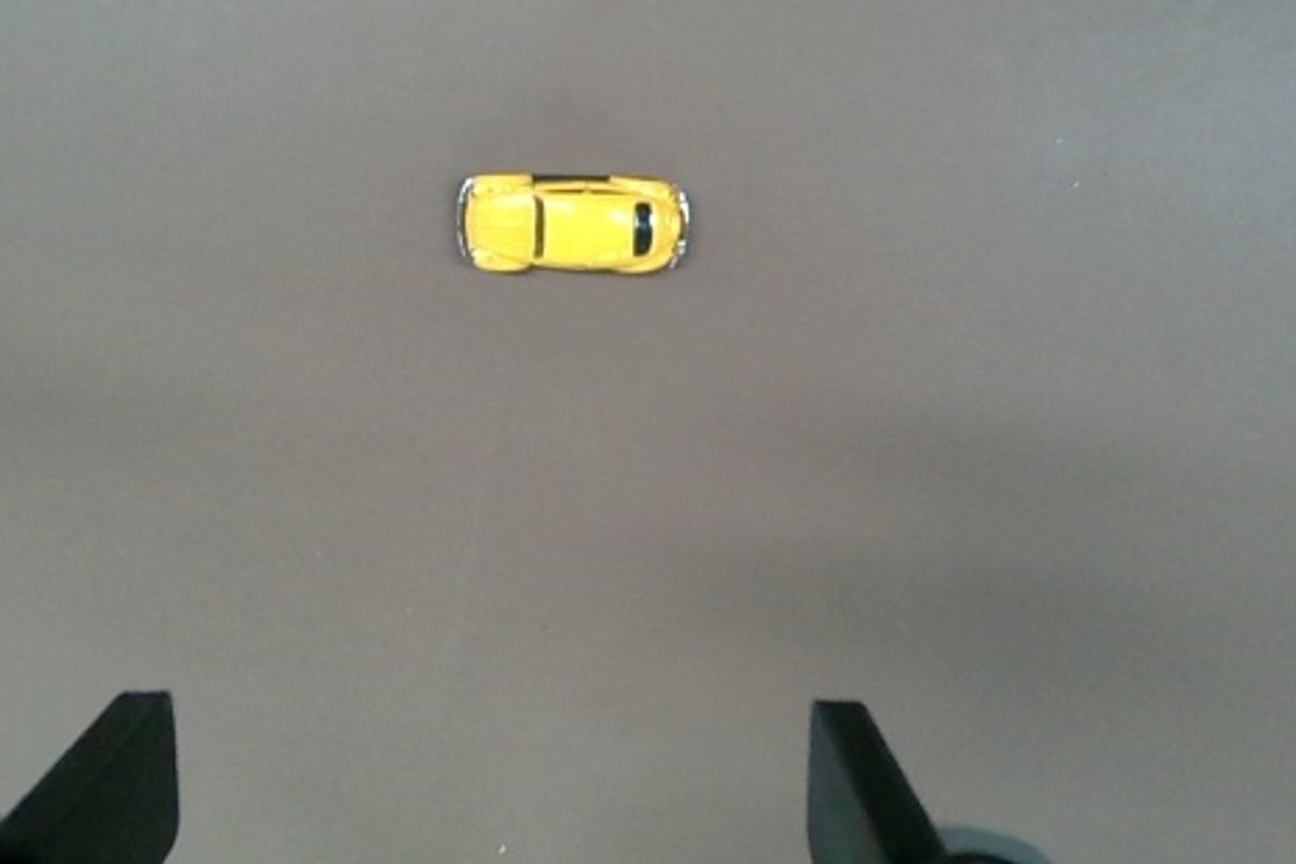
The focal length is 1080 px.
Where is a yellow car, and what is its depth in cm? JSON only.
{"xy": [519, 221], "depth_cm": 51.1}
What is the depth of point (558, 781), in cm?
60.6
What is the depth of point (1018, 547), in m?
0.572
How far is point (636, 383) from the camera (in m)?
0.560
